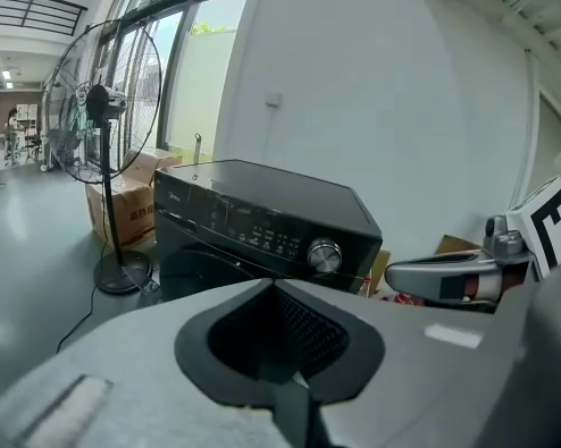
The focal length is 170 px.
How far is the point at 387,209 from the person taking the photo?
1.000m

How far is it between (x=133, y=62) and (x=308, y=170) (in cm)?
282.3

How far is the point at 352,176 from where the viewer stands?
977 millimetres

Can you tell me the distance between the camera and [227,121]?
3.274 ft

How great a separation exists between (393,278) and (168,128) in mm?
2182

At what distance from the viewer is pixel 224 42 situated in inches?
38.70

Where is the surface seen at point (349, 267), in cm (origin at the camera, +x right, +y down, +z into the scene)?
(13.9, 9.0, 34.1)

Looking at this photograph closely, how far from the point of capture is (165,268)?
1.756ft

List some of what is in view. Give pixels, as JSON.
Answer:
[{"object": "door", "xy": [194, 271]}]

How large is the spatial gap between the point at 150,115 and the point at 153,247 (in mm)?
1599

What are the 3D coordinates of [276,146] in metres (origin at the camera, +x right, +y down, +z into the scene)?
(-0.021, -0.486, 1.009)

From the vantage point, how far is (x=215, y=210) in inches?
14.25

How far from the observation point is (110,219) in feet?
2.435

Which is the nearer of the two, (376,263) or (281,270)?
(281,270)

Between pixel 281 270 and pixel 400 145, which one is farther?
pixel 400 145

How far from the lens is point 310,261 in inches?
13.09

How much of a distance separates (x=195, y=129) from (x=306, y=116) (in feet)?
3.769
